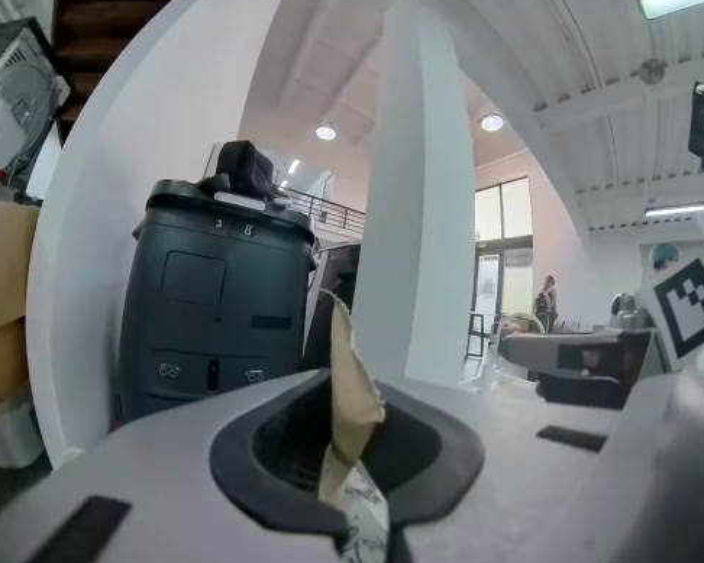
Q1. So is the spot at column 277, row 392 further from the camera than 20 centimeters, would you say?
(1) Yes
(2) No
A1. (2)

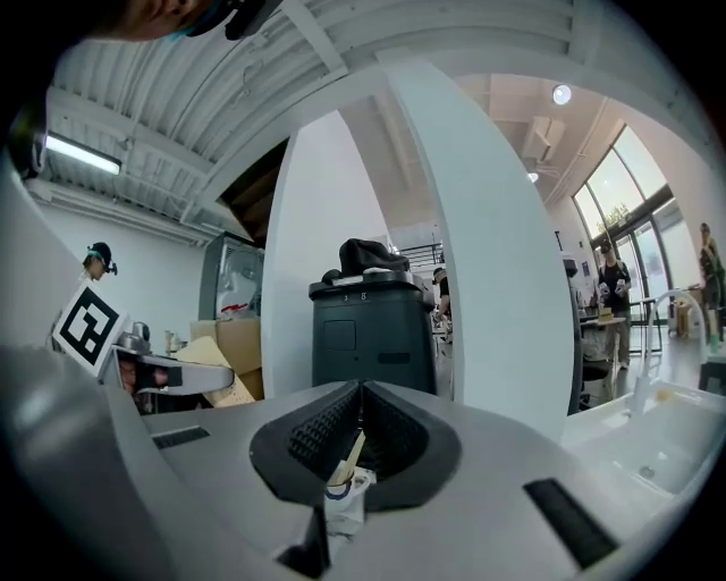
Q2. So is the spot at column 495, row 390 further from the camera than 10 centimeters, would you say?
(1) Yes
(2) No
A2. (1)

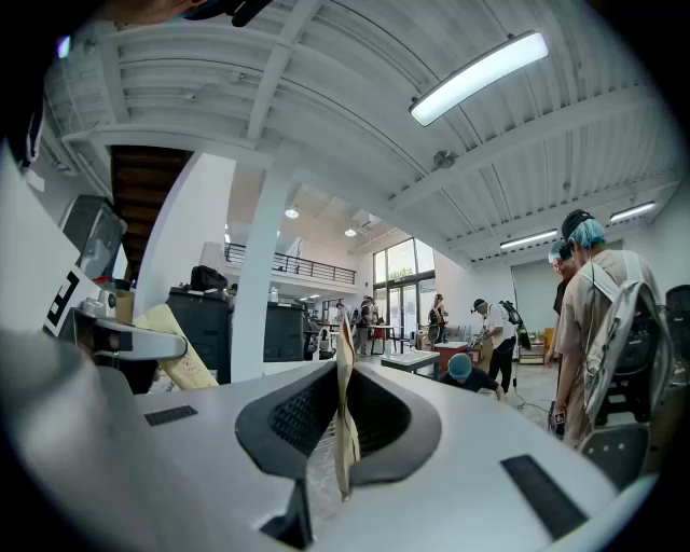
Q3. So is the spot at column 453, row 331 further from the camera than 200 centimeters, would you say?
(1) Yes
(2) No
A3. (1)

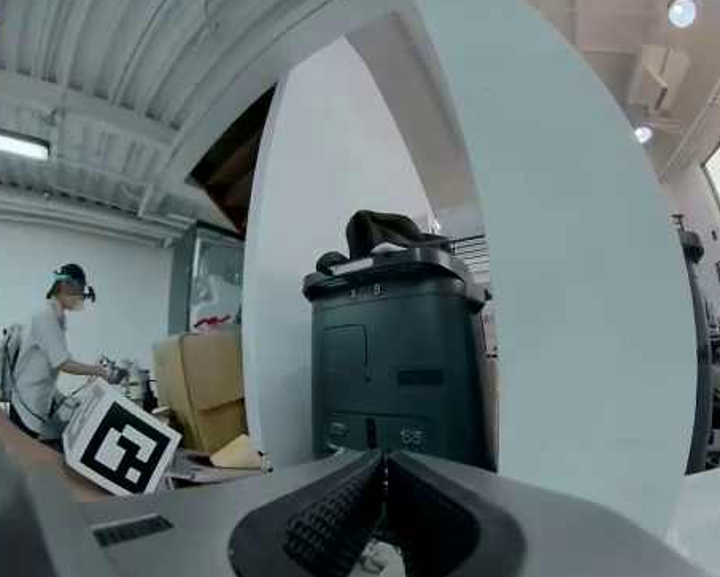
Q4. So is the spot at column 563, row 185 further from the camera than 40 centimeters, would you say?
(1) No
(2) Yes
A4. (1)

